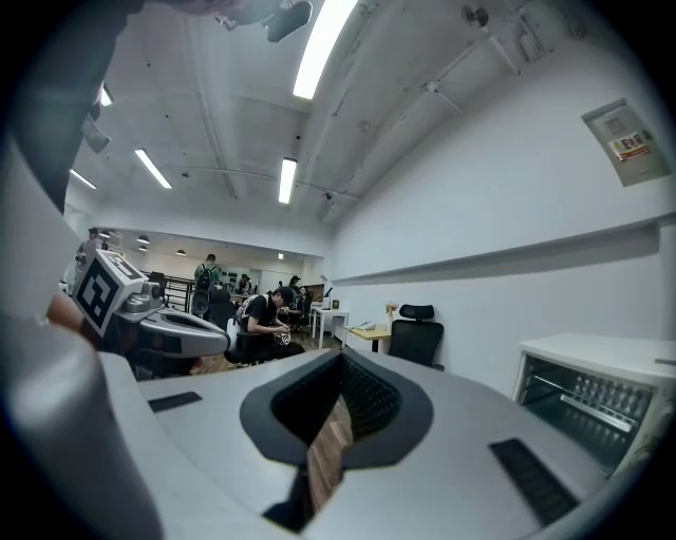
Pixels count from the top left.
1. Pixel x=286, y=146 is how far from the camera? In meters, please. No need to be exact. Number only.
2.1
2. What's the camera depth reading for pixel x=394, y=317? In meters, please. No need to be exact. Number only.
1.7
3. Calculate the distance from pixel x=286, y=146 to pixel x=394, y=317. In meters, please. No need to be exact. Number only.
3.0
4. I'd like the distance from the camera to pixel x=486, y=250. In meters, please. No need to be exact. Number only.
0.9
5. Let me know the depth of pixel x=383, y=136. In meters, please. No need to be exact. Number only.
1.6
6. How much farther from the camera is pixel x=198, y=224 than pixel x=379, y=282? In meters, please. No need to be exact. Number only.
0.6
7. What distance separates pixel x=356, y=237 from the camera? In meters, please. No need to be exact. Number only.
3.0
